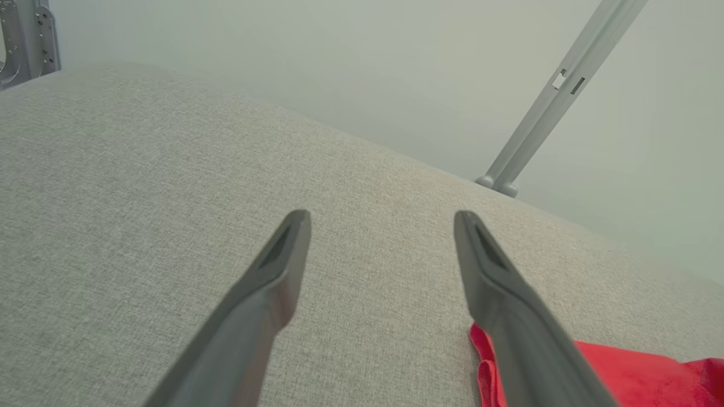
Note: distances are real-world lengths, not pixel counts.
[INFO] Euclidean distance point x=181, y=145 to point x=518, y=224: 34.8 centimeters
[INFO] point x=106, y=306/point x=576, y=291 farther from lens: point x=576, y=291
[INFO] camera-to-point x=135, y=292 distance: 20.1 centimeters
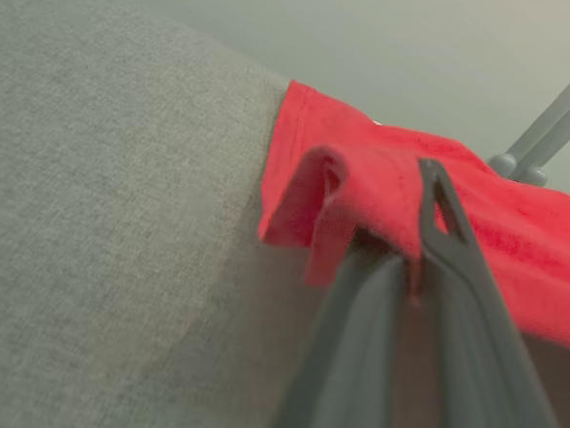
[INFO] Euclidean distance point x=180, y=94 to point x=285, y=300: 12.8 centimeters
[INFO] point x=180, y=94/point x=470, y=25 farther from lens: point x=470, y=25
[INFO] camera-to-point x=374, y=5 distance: 53.6 centimeters
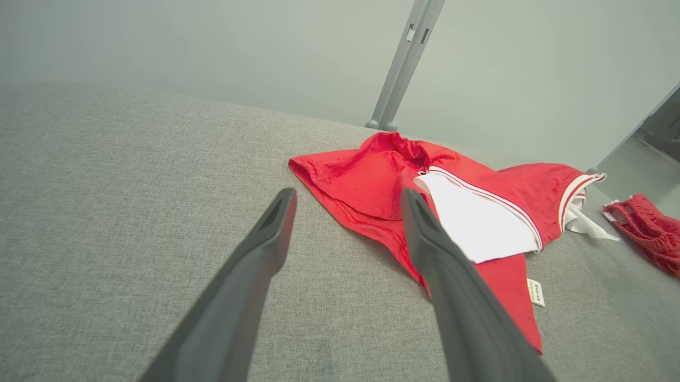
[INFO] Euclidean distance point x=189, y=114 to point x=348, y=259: 25.7 centimeters
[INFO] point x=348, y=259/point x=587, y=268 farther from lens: point x=587, y=268
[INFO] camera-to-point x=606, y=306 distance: 25.3 centimeters
